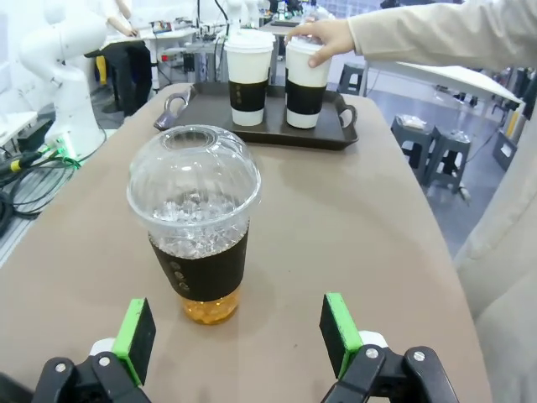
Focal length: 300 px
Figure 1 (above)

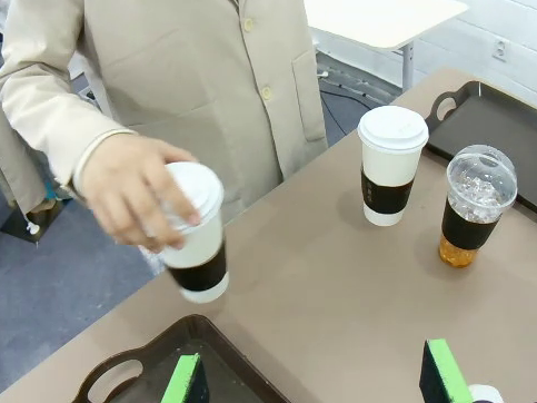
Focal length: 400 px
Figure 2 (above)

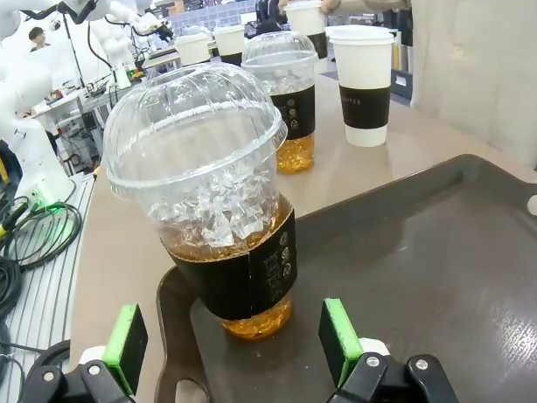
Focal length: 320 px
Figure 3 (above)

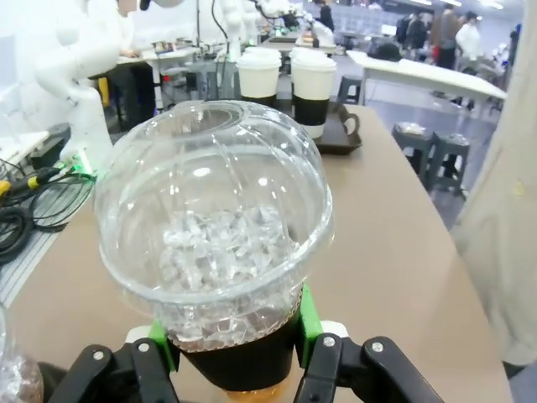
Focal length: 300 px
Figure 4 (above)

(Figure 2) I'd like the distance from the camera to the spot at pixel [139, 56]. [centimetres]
50.0 cm
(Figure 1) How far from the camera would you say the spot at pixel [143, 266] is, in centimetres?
31.8 cm
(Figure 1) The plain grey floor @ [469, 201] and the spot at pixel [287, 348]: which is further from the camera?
the plain grey floor @ [469, 201]
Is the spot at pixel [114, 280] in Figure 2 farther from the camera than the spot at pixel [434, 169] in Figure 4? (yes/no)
no
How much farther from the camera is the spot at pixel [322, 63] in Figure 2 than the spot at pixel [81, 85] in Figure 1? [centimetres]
216.6 cm
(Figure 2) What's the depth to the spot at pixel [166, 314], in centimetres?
52.2 cm
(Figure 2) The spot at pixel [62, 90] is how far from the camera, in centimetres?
45.5 cm
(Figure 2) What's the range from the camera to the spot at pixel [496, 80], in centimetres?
183.4 cm
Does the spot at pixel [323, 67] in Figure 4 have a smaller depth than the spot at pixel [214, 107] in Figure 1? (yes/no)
yes
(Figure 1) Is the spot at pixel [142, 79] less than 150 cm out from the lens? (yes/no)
no
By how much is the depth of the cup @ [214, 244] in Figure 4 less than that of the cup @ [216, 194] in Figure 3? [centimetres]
4.1 cm
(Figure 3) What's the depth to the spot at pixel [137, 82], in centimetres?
219.0 cm
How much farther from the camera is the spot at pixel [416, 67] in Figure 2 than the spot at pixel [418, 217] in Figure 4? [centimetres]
187.5 cm
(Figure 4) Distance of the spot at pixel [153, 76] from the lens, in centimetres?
223.5 cm
